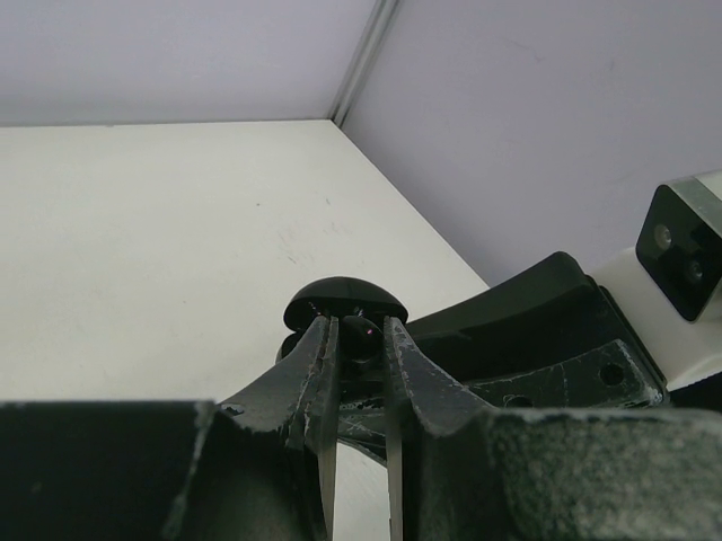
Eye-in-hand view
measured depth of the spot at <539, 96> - 625 millimeters
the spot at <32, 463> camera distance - 32 millimeters
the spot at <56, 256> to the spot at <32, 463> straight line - 483 millimeters
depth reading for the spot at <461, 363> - 192 millimeters
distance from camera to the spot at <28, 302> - 388 millimeters
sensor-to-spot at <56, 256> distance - 428 millimeters
